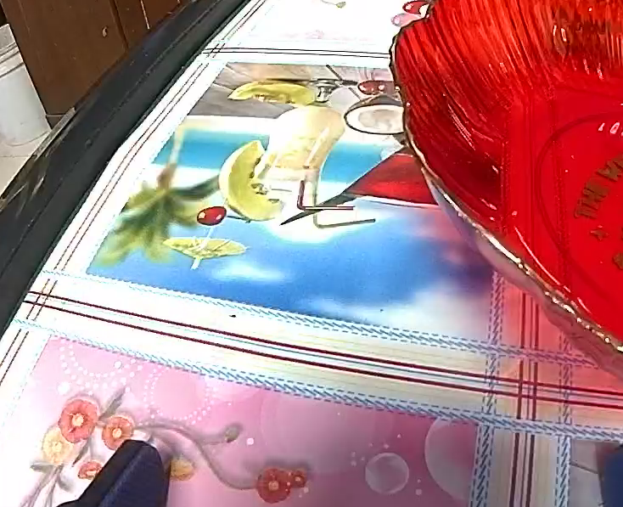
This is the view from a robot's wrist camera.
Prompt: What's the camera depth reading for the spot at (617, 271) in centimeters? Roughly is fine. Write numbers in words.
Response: Thirteen centimetres

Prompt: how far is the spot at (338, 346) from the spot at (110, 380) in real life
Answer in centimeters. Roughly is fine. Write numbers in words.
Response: Six centimetres

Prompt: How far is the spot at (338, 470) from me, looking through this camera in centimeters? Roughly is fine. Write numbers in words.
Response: Eleven centimetres

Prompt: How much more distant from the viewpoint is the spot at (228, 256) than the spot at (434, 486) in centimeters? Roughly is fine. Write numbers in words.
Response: Five centimetres

